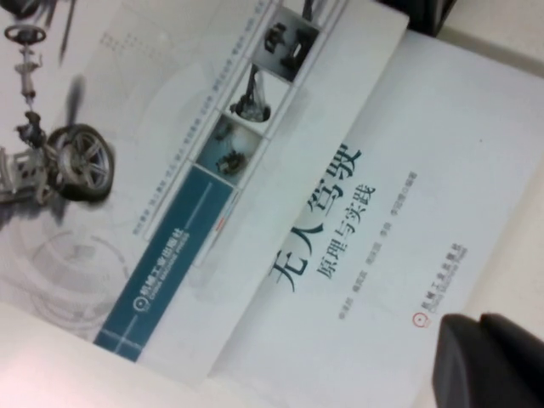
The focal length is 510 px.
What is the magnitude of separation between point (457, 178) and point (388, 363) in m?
0.090

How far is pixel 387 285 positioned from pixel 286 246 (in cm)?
5.1

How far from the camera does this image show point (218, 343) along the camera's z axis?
236 mm

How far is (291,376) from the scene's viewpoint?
25.1 cm

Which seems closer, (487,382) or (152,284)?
(487,382)

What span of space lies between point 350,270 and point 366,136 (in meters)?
0.064

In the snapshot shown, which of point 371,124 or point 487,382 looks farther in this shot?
point 371,124

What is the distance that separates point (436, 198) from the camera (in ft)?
0.774

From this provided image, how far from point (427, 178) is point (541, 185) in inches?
1.95

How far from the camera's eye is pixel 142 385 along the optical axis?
0.895 ft

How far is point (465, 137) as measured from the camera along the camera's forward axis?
0.768 ft

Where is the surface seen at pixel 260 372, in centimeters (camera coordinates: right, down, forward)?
(-0.5, 7.7, 25.5)

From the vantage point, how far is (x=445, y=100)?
237mm

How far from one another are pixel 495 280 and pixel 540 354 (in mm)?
151

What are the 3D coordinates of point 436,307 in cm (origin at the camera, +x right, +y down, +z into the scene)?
(7.5, 4.1, 23.4)

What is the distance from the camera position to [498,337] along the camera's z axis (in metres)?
0.102

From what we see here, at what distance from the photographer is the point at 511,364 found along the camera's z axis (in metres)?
0.092

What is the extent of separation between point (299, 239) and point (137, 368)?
0.112 m

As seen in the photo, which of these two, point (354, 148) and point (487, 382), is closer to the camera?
point (487, 382)

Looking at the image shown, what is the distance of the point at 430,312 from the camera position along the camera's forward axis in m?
0.235

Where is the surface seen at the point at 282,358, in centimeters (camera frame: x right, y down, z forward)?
(0.6, 6.9, 25.2)
